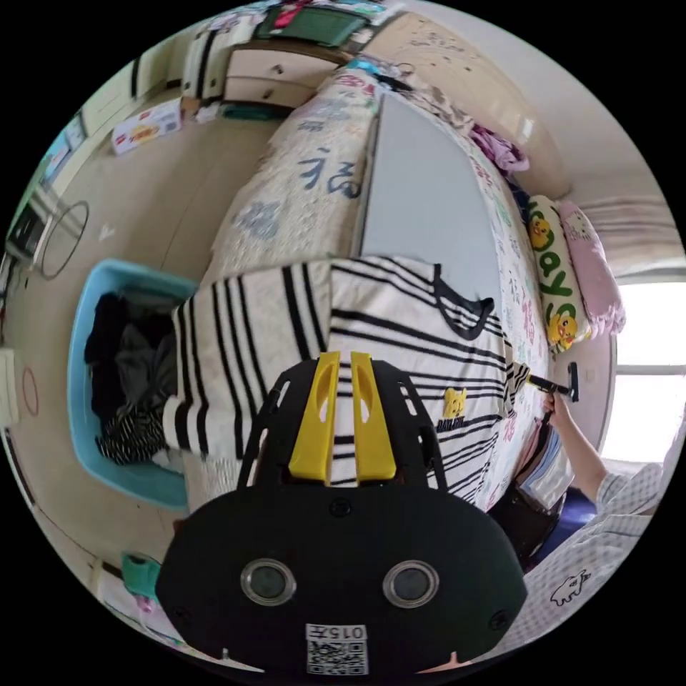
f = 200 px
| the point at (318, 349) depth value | 224 millimeters |
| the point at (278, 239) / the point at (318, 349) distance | 151 millimeters |
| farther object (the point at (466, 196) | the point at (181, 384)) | the point at (466, 196) |
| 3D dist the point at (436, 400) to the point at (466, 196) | 602 millimeters |
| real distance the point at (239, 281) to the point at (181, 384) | 140 millimeters |
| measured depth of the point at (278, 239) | 228 millimeters |
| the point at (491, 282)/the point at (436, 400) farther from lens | the point at (491, 282) |
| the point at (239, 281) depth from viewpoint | 206 millimeters |
